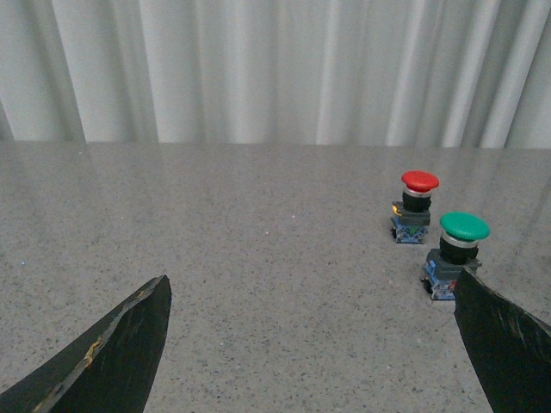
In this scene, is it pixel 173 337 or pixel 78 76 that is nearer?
pixel 173 337

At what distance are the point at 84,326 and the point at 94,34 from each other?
0.556 meters

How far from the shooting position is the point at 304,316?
289 mm

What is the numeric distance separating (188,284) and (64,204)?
26.1 cm

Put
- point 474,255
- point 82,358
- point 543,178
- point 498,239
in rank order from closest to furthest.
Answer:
point 82,358
point 474,255
point 498,239
point 543,178

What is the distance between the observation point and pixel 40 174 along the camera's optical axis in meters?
0.552

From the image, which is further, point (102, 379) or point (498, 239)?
point (498, 239)

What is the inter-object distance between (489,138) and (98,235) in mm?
717

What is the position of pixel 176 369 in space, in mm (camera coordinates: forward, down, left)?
(244, 113, 70)

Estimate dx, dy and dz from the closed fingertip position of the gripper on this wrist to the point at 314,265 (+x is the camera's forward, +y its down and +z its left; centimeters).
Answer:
(24.8, 3.3, -3.1)

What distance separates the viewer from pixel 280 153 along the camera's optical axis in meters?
0.654

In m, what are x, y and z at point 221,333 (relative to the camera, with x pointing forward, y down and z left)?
(0.272, 0.097, 0.042)

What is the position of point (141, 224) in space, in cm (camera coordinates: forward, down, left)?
(41.9, 1.5, 16.3)

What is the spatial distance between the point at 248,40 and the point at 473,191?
0.448m

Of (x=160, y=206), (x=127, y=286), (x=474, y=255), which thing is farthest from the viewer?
(x=160, y=206)

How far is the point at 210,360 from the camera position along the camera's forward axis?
0.251 m

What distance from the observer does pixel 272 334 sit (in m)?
0.272

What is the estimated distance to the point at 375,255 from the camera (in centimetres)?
36.7

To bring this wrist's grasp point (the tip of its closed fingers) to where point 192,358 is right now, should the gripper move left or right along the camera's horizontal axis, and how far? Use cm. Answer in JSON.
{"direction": "left", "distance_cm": 7.0}

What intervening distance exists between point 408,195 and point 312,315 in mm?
168

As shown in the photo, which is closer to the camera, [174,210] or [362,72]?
[174,210]

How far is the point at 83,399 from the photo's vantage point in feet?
0.201

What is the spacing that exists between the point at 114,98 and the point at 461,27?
65.5 cm

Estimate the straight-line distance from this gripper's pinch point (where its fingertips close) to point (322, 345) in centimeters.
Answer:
18.3

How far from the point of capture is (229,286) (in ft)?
1.053

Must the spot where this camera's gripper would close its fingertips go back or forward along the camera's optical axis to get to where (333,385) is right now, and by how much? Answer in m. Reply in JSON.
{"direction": "forward", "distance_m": 0.132}

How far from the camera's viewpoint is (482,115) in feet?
2.210
